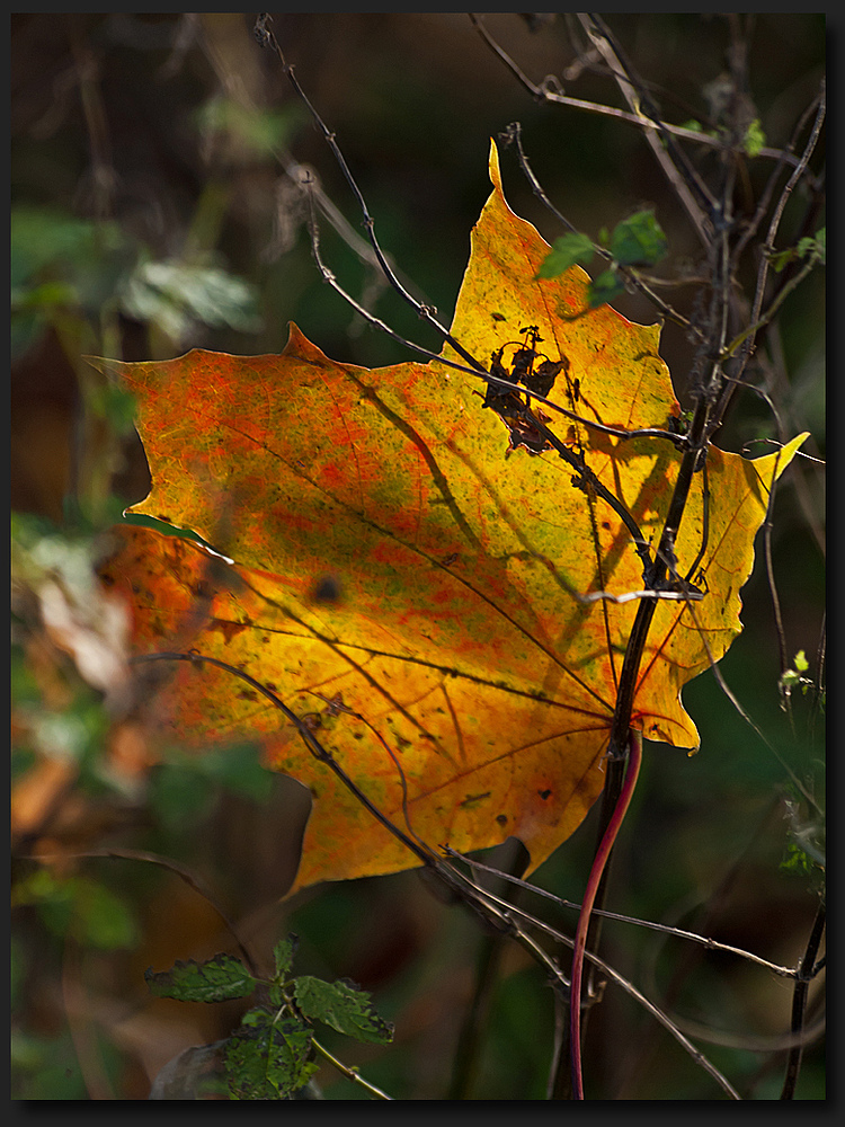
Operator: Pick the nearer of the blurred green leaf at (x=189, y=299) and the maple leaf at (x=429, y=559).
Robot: the maple leaf
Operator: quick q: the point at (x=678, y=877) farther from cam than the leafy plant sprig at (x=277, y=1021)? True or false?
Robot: true
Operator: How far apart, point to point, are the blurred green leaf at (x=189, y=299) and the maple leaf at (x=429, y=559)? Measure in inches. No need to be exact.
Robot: 5 in
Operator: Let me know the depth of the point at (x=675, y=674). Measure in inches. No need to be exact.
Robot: 11 in
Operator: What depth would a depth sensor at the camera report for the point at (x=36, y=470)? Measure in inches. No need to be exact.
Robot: 15 in
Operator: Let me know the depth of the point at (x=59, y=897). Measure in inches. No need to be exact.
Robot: 12 in
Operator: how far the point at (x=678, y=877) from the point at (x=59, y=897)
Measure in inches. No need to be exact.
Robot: 6 in
